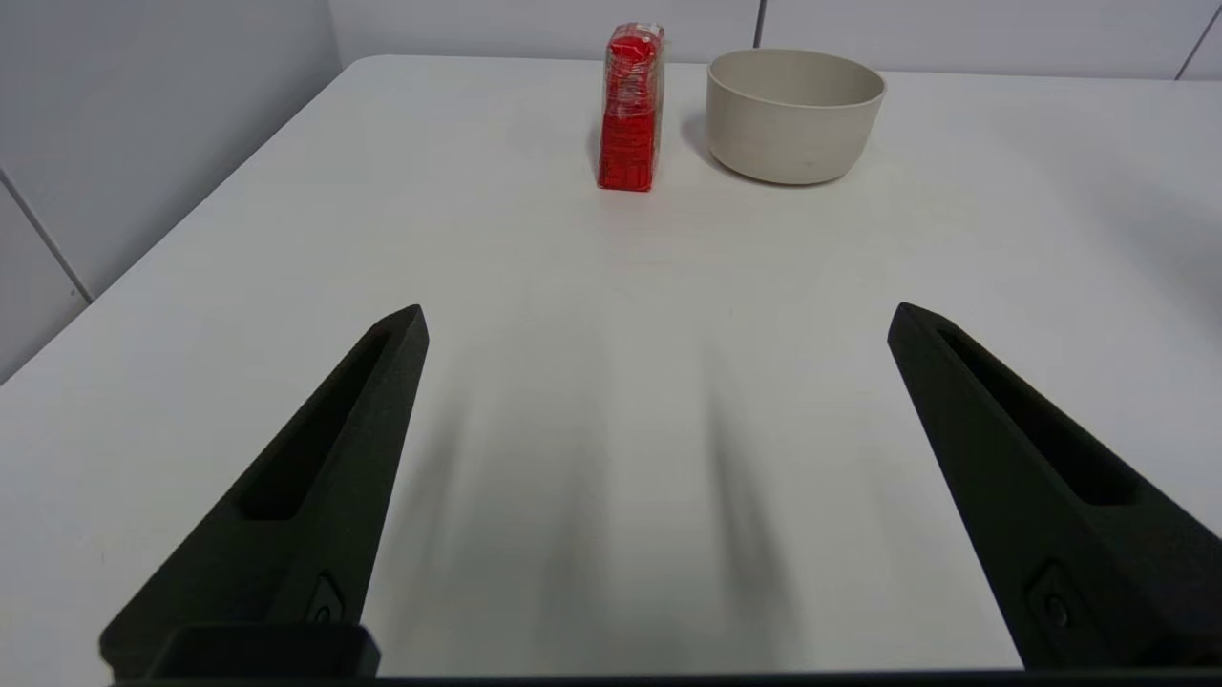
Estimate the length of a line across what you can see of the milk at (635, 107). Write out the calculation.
Actual size ≈ 3.4 cm
Edges: (603, 105), (661, 109)
Apparent size = √((661 − 603)² + (109 − 105)²) = 58 px
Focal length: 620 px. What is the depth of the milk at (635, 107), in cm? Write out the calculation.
Depth = focal length × actual size ÷ apparent size = 620 × 3.4 ÷ 58 = 36.3 cm
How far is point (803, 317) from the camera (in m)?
0.30
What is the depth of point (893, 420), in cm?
24.7
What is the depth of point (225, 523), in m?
0.07
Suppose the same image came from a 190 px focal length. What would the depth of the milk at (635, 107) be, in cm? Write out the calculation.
Depth = focal length × actual size ÷ apparent size = 190 × 3.4 ÷ 58 = 11.1 cm
